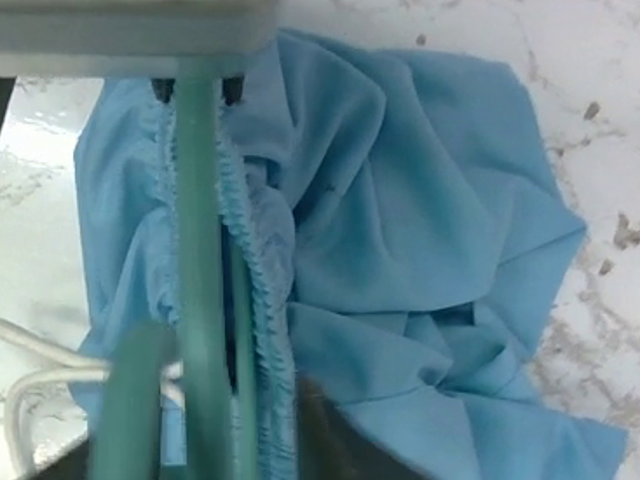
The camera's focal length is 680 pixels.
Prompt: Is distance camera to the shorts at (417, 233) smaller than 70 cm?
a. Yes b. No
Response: a. Yes

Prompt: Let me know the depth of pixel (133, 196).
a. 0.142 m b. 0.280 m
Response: b. 0.280 m

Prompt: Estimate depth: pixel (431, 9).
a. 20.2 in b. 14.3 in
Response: b. 14.3 in

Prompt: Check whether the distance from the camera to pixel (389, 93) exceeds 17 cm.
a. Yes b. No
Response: a. Yes

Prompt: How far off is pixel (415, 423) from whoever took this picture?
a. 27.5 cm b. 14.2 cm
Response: a. 27.5 cm

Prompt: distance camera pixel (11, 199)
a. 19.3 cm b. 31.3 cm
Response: b. 31.3 cm

